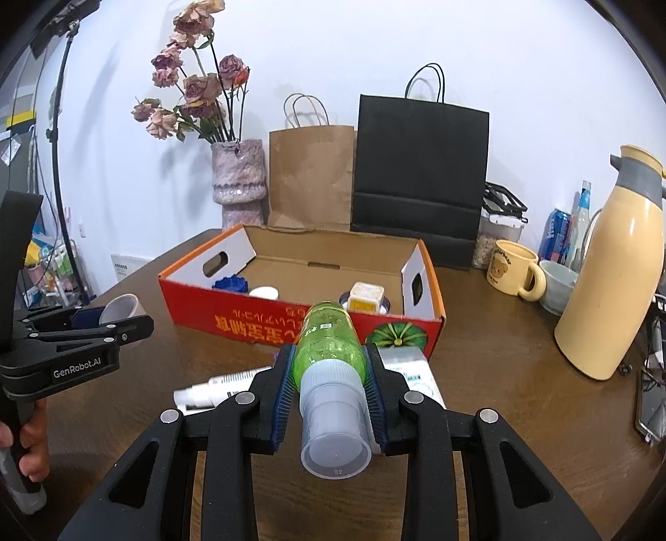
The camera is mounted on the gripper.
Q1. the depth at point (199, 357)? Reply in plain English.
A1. Somewhere near 0.253 meters.

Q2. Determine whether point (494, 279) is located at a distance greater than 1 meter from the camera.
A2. No.

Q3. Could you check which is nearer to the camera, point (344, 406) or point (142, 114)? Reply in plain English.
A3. Point (344, 406), it seems.

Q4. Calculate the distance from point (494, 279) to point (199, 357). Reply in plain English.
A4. Roughly 0.486 meters in a straight line.

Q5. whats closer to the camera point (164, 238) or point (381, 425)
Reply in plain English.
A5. The nearer one is point (381, 425).

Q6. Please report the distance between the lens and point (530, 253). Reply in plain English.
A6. Depth: 0.388 meters.

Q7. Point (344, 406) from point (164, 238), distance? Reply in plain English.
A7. My estimate is 0.960 meters.

